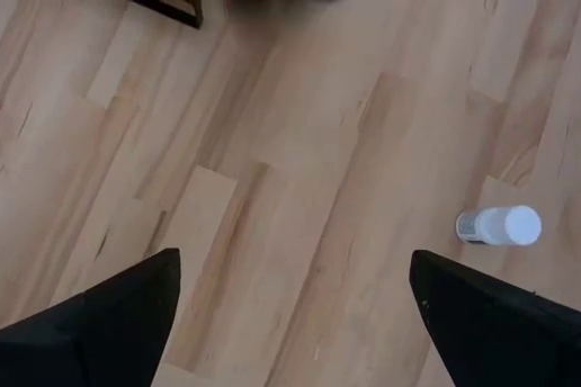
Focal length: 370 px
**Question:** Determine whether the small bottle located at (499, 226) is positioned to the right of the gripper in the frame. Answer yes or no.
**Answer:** yes

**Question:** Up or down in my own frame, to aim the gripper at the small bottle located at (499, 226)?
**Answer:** down

